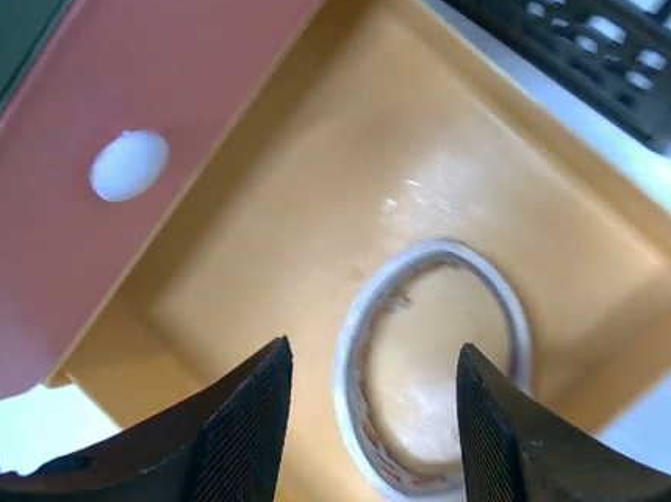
From the end effector fingertips to the black rack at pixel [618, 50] it is 11.5 cm.
Measured from the fingertips, the yellow tray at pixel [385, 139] is 13.1 cm away.
